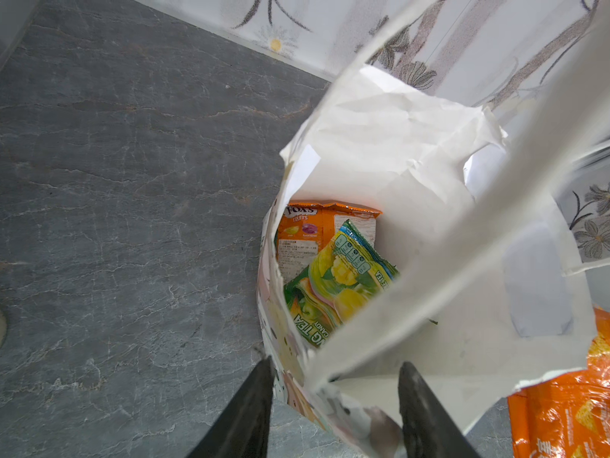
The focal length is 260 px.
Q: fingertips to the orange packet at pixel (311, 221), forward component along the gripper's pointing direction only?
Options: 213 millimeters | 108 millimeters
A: 213 millimeters
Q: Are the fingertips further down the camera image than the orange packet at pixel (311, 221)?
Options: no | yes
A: yes
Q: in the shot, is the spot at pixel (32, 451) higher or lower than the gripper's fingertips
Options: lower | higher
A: lower
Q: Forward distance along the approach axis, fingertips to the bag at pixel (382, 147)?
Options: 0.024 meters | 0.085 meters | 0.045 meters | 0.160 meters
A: 0.160 meters
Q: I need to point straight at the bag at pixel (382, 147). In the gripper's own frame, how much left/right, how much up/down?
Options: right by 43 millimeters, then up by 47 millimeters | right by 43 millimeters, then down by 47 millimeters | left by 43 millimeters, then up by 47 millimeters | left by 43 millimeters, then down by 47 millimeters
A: right by 43 millimeters, then up by 47 millimeters
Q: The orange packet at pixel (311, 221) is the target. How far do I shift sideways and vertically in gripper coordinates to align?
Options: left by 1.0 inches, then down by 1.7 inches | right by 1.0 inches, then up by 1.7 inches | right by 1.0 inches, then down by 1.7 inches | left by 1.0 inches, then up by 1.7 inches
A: left by 1.0 inches, then down by 1.7 inches
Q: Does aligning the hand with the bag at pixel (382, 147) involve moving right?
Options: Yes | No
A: Yes
